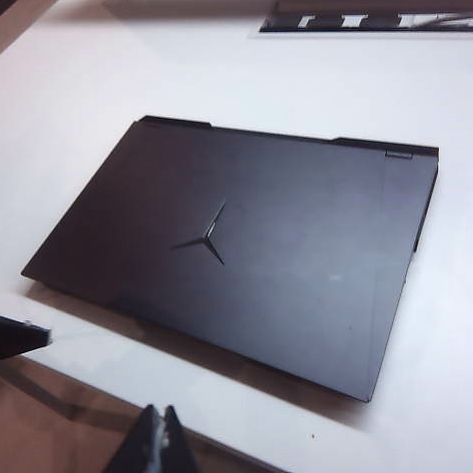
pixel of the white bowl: no white bowl visible
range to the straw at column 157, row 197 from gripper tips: not found
